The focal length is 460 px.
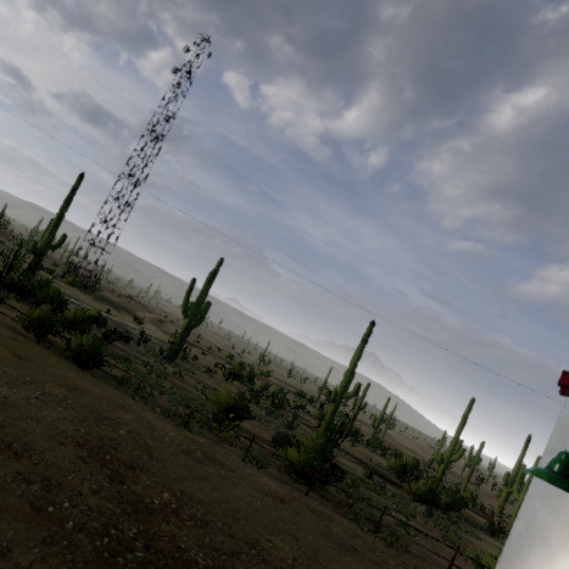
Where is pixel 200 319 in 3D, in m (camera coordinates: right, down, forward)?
(-7.44, 3.11, 38.55)

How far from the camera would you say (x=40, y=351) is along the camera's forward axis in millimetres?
17666

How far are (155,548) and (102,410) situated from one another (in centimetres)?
725

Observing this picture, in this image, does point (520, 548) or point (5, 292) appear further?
point (5, 292)

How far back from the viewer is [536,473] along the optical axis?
12.9ft

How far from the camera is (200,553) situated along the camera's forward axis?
8.13 metres

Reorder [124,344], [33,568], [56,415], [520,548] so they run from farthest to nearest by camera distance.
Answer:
[124,344], [56,415], [33,568], [520,548]

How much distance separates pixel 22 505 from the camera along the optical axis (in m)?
6.62

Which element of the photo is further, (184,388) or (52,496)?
(184,388)

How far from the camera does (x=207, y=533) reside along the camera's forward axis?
908 centimetres

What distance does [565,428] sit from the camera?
5.03m

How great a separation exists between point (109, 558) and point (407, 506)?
2349 centimetres

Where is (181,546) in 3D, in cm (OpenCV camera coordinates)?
(-189, 472, 801)

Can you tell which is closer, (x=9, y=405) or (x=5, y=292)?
(x=9, y=405)

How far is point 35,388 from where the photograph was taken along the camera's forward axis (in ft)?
40.1

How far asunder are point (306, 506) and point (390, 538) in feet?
13.6

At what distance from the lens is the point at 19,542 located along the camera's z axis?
18.9ft

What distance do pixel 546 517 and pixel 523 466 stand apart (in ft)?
137

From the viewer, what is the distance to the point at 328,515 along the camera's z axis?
52.0ft

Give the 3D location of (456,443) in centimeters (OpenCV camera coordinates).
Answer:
(1427, 1377, 4192)

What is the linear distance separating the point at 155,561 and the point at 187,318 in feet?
96.2

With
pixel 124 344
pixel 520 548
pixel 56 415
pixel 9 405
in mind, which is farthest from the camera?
pixel 124 344

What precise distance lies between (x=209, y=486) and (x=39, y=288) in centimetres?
2109
